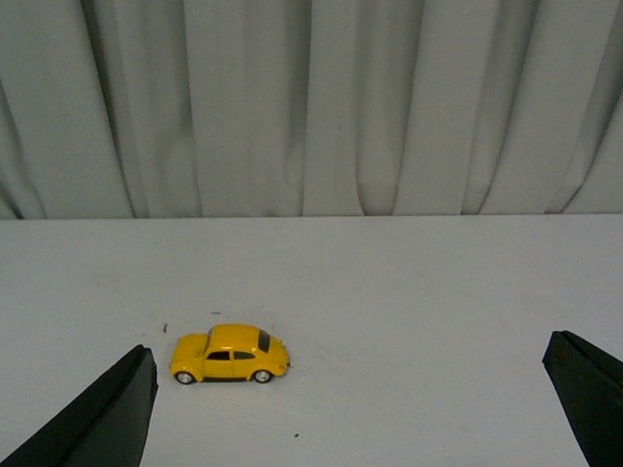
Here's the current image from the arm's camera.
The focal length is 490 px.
Distance of the yellow car seen at (230,355) from the lens? Use m. Just the number.
0.397
Is the camera more than 1.1 m away from the spot at (81,165)?
no
Which has the larger depth value, the spot at (346,250) or the spot at (482,419)?
spot at (346,250)
The spot at (546,65) from the yellow car seen at (230,355), distance? Use m. Just the number.
0.465
For this image, is the camera closer to the spot at (262,350) or not, when compared with the spot at (546,65)?
yes
